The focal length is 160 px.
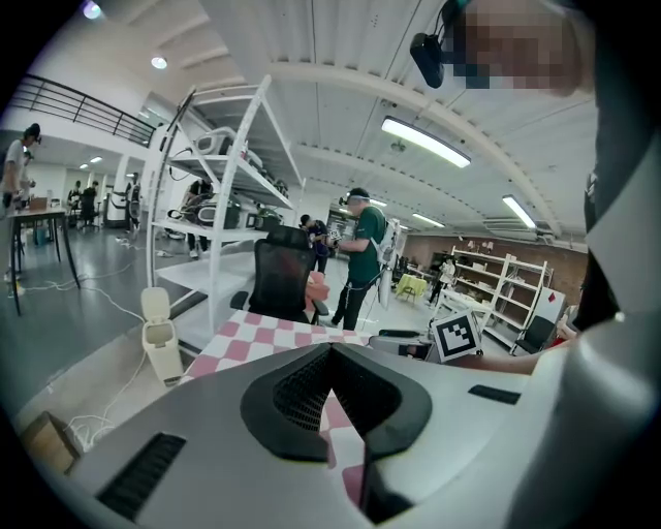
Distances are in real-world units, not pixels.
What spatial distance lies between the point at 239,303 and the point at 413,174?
371.8 centimetres

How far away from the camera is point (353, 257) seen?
1.412 meters

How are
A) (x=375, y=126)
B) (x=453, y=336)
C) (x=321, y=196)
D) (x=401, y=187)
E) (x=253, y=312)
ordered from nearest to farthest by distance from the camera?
(x=453, y=336) → (x=253, y=312) → (x=375, y=126) → (x=401, y=187) → (x=321, y=196)

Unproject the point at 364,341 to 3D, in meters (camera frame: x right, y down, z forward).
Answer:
(0.145, 0.319, 0.610)

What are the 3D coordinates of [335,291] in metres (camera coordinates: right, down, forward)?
(0.127, 0.588, 3.471)

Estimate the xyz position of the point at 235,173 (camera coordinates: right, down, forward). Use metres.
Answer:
(-0.613, -0.610, 0.847)

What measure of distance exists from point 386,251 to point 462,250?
4.338 meters

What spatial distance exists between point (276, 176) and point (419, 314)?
13.085ft

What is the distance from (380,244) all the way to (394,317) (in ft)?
6.935

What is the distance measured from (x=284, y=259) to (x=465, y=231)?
17.809 feet

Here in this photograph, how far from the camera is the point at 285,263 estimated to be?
1.294 m

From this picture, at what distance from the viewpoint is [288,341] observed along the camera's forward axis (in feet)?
1.658

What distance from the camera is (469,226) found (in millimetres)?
3811

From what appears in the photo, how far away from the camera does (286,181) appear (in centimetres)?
231.8

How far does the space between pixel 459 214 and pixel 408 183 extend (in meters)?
2.019

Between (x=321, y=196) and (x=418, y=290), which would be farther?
(x=321, y=196)

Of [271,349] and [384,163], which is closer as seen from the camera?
[271,349]

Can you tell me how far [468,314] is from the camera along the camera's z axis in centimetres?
19.0

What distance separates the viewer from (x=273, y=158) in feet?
4.848

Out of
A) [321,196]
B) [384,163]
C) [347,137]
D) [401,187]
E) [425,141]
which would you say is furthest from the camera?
[321,196]

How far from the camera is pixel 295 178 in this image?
6.739 feet

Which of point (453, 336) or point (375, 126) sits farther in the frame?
point (375, 126)

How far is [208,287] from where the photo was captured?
0.829m
